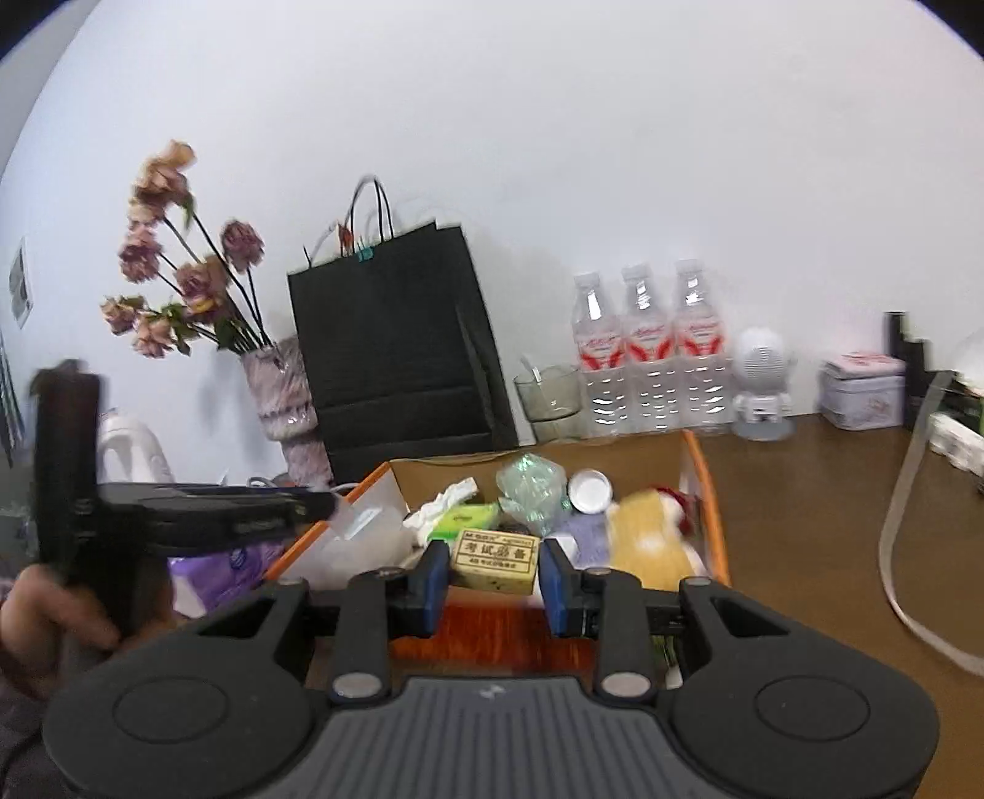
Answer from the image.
Q1. If they were exactly equal in size, which would fill less of the frame: the yellow plush toy or the white cap at column 590, row 490?
A1. The white cap.

Q2. Drag the orange cardboard box at column 708, row 485 horizontally toward the nearest side edge of the frame. Which of its sides is at the back, right or left?
A2. Left.

